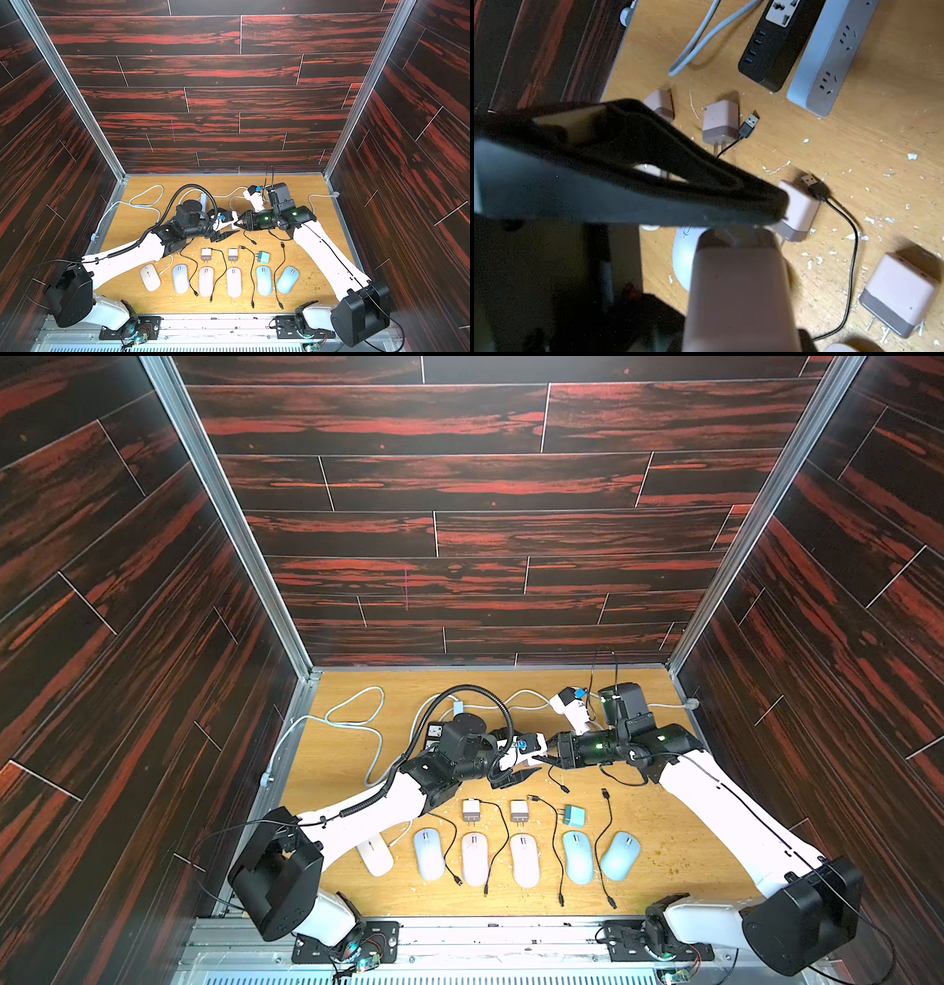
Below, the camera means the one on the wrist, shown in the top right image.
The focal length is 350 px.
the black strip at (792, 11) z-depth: 35.1 cm.
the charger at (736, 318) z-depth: 8.3 cm.
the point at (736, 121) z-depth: 41.6 cm.
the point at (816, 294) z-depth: 33.0 cm.
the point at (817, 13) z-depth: 35.3 cm.
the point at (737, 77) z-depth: 43.5 cm.
